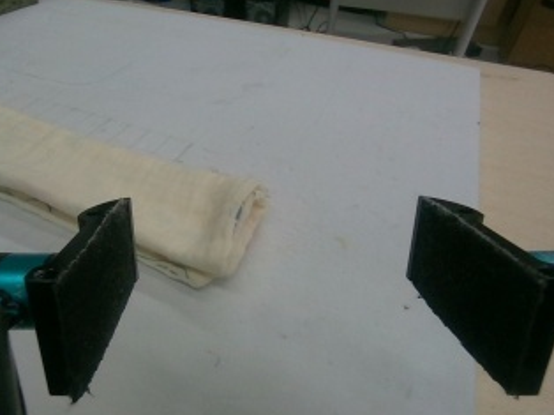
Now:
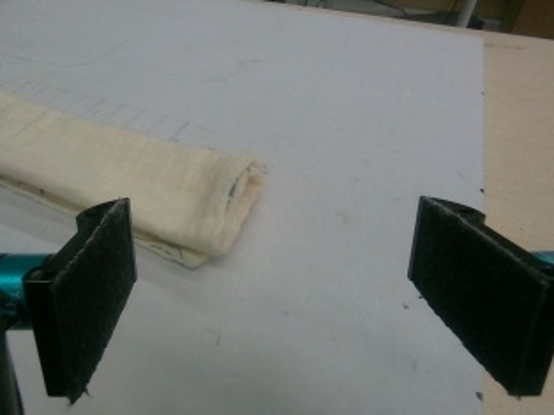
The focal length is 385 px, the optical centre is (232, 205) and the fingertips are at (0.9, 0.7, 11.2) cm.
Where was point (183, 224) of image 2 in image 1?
[192, 247]
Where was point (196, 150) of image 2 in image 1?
[202, 173]
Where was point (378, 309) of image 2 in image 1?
[374, 335]
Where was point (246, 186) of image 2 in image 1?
[251, 209]
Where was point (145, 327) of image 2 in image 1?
[150, 346]
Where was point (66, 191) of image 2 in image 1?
[75, 209]
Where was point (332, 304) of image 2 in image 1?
[330, 329]
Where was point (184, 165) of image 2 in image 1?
[190, 187]
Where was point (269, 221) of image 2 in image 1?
[270, 245]
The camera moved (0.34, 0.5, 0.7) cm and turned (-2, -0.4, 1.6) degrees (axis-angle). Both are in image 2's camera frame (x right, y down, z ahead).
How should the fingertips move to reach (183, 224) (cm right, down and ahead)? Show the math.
In image 1: (192, 247)
Lens distortion: small, but the parallax is too slight for a reliable depth
Estimated depth ≈ 18.8 cm
Right of the camera = (x - centre x) * depth / focal length = (183 - 232) * 18.8 / 385 = -2.4 cm
Down from the camera = (y - centre y) * depth / focal length = (224 - 205) * 18.8 / 385 = 0.9 cm
From the fingertips = (right, down, depth) - fingertips = (-2.4, 0.9, 18.8) - (0.9, 0.7, 11.2) = (-3.3, 0.2, 7.6) cm
Would closing now pinch that exact spot? no
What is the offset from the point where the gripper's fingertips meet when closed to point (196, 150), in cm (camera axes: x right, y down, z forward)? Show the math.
In image 1: (202, 173)
Lens distortion: small
With the camera's turn undone = (202, 173) rotated by (2, 0.4, -1.6) degrees = (204, 160)
Parallax in y = 160 - 150 = 10 px
Pixels from centre = 160 - 205 = -45 px
Depth = (focal length * move down - pixels from centre * move ahead) / parallax = (385 * 0.5 - (-45) * 0.7) / 10 = (192.5 - (-31.5)) / 10 = 224 / 10 = 22.4 cm
Right of the camera = (x - centre x) * depth / focal length = (196 - 232) * 22.4 / 385 = -2.1 cm
Down from the camera = (y - centre y) * depth / focal length = (150 - 205) * 22.4 / 385 = -3.2 cm
From the fingertips = (right, down, depth) - fingertips = (-2.1, -3.2, 22.4) - (0.9, 0.7, 11.2) = (-3.0, -3.9, 11.2) cm
Would closing now pinch that exact spot? no
